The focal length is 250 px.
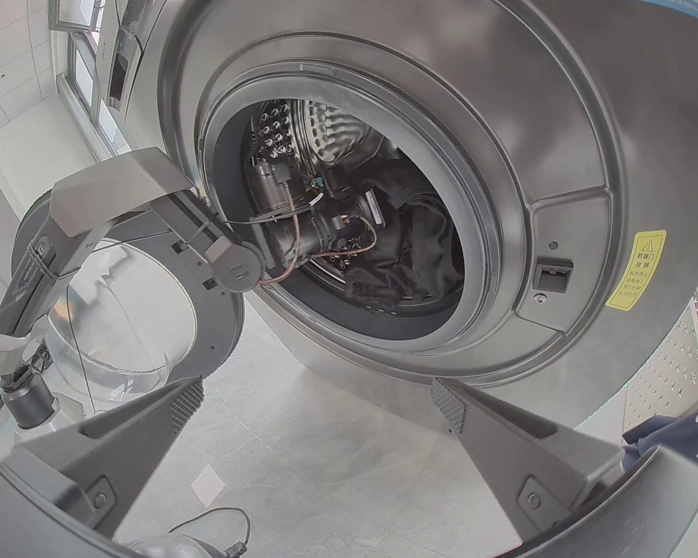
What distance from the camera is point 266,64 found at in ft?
0.37

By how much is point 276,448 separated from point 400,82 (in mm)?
693

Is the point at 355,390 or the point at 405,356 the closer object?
the point at 405,356

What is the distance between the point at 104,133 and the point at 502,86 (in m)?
4.11

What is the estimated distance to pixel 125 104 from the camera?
19.6cm

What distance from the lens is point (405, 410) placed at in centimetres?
45.1

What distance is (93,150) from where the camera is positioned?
1.91 m

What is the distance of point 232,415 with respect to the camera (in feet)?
2.03

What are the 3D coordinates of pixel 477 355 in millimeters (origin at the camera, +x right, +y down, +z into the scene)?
(122, 74, 221)

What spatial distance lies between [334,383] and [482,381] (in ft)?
1.48

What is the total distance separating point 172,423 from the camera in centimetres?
6.6

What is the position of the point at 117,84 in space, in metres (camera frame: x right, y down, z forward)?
(-0.289, -0.249, 0.168)

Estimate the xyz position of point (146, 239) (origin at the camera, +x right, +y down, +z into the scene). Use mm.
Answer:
(-280, -51, 270)

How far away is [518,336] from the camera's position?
0.18 metres

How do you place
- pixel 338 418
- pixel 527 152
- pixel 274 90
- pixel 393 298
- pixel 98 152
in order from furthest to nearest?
pixel 98 152 > pixel 338 418 > pixel 393 298 > pixel 274 90 > pixel 527 152

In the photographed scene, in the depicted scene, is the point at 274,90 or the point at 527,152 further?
the point at 274,90

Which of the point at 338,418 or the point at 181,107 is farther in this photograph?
the point at 338,418

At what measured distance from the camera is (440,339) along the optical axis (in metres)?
0.23

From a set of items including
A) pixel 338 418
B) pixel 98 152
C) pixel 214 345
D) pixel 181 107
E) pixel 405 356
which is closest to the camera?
pixel 181 107

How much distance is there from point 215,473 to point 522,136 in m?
0.81

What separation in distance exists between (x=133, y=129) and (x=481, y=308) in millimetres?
478

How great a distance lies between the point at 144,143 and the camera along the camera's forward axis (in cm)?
25.1

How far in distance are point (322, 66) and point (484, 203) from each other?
4.41 inches
